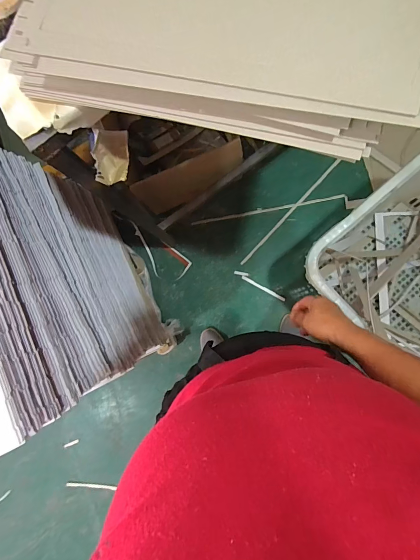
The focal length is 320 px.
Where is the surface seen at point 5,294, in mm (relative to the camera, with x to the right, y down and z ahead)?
(-366, 25, 554)

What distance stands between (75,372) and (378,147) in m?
1.370

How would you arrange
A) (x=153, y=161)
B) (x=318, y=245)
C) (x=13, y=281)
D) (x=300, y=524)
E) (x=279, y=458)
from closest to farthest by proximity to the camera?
1. (x=300, y=524)
2. (x=279, y=458)
3. (x=13, y=281)
4. (x=318, y=245)
5. (x=153, y=161)

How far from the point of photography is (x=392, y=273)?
125.5 cm

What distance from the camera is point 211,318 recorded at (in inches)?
51.75

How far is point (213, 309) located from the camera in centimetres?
132.0

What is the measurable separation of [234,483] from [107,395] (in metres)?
1.317

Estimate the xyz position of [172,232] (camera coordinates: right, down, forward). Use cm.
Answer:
(-15.9, -20.3, 131.9)

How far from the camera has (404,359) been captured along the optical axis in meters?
0.393

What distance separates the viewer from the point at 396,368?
387mm

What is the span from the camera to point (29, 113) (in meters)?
0.448

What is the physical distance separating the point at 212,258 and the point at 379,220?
2.238 ft

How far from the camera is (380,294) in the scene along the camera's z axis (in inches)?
49.23

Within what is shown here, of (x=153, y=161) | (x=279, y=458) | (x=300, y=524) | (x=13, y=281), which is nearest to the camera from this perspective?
(x=300, y=524)

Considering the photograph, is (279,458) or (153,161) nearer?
(279,458)

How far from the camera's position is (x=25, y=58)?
0.408 m

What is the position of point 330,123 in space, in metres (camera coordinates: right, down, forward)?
(0.145, -0.190, 0.376)

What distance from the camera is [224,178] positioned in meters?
1.135

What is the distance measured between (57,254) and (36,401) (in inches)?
16.21

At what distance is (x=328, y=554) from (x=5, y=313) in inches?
21.84

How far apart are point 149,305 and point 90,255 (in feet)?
1.112

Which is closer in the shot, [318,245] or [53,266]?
[53,266]
